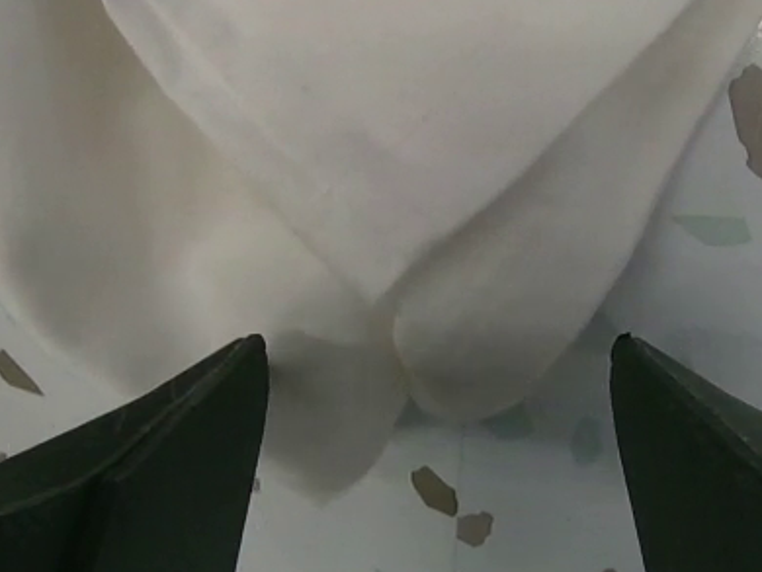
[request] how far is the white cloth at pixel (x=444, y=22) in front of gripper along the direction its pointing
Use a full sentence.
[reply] In the pointing direction, the distance still to close between the jaws and the white cloth at pixel (x=444, y=22) is 4.8 cm.
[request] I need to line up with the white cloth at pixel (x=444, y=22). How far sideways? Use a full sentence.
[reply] Lining my fingers up with the white cloth at pixel (x=444, y=22) takes a sideways move of 0.1 cm right.
